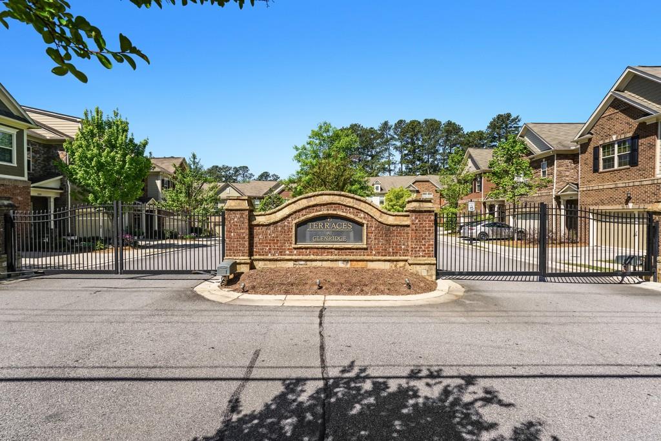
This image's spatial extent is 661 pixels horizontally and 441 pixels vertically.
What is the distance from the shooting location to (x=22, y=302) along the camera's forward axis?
815 centimetres

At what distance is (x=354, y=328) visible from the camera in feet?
20.6

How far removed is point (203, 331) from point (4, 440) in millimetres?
3049

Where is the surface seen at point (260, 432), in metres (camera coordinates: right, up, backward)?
(-0.65, -1.97, -3.28)

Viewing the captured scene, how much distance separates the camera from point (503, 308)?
25.3 feet

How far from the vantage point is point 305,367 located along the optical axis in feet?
15.4

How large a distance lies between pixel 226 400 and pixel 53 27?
366cm

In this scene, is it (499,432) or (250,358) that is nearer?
(499,432)

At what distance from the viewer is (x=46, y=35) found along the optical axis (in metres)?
2.28

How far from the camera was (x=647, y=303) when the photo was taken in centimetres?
823

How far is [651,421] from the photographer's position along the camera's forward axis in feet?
11.5

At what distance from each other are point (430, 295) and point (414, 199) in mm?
3061

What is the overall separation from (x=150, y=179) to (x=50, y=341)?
1249 inches

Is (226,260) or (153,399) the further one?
(226,260)

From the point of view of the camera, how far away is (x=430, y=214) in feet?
34.3

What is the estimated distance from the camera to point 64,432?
3.29 m

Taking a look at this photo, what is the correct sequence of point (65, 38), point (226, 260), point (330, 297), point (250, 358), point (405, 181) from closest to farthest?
point (65, 38) < point (250, 358) < point (330, 297) < point (226, 260) < point (405, 181)

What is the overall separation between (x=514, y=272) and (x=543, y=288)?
189cm

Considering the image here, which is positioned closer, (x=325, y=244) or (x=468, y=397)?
(x=468, y=397)

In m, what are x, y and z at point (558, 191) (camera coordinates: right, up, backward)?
(16.48, 2.10, -25.52)

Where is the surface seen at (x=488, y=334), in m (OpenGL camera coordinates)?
(2.70, -1.95, -6.01)

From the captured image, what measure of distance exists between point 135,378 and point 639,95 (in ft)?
87.1

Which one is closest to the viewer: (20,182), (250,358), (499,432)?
(499,432)
